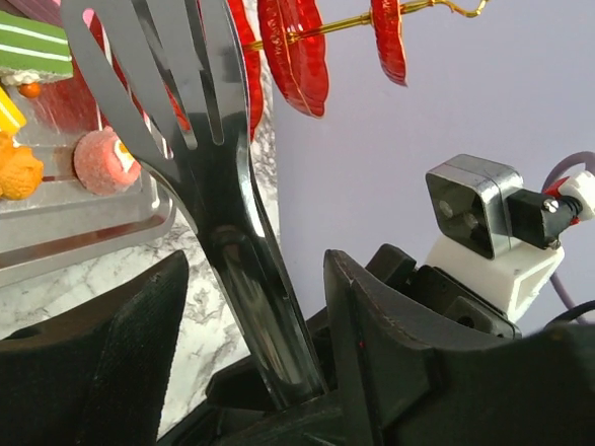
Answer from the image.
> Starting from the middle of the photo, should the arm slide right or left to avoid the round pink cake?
right
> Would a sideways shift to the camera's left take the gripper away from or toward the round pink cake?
toward
